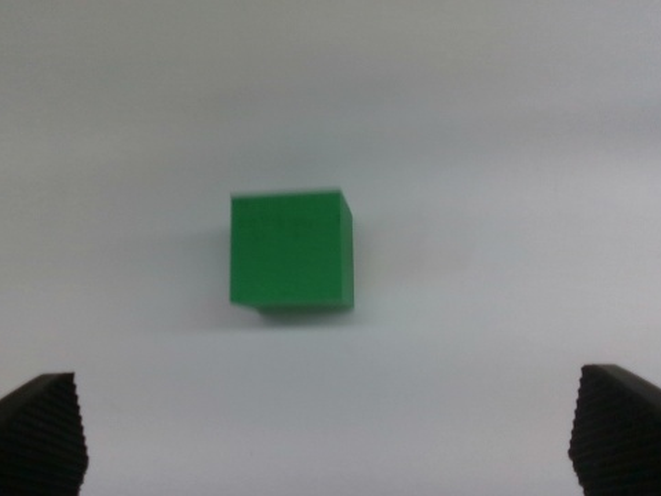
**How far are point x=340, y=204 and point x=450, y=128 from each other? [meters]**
~0.089 m.

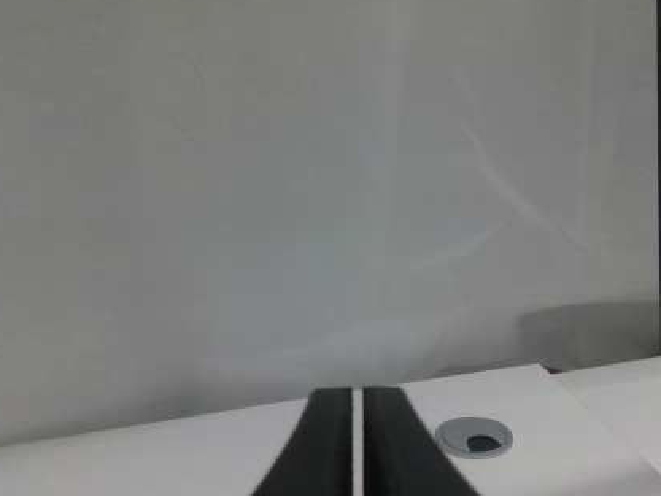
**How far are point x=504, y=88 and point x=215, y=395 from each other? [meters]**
~0.359 m.

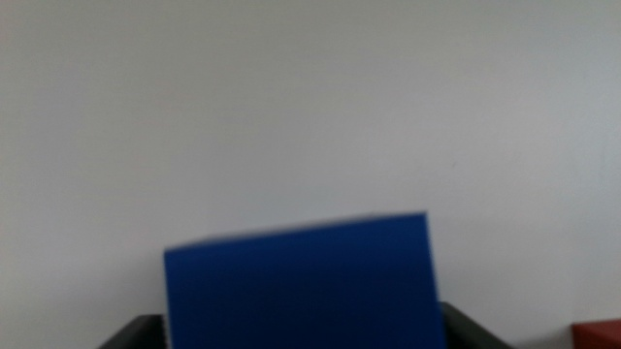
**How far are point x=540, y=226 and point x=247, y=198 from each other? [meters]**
~0.089 m.

